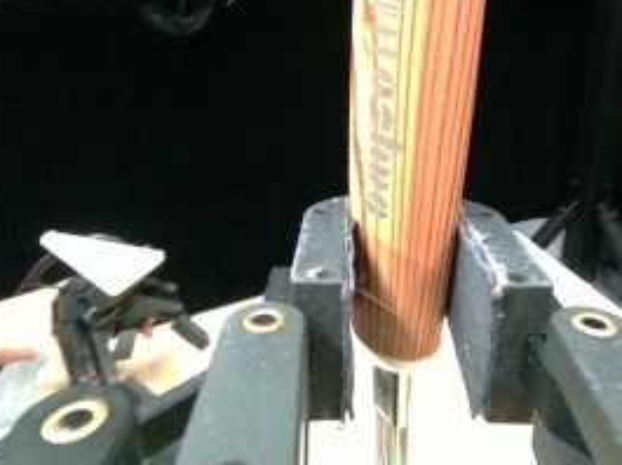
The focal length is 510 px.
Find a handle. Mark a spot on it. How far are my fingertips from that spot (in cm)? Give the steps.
Where the fingertips would meet: pixel (389, 231), depth ≈ 11.2 cm
Handle: pixel (416, 142), depth ≈ 8.4 cm
Ahead = object depth - fingertip depth = 8.4 - 11.2 = -2.8 cm
Right of the fingertips ≈ 0.2 cm
Down from the fingertips ≈ -1.6 cm
Distance = √(ahead² + right² + down²) = √((-2.8)² + 0.2² + (-1.6)²) = 3.2 cm
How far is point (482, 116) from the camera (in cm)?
133.6
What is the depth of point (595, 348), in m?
0.06
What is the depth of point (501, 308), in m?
0.07
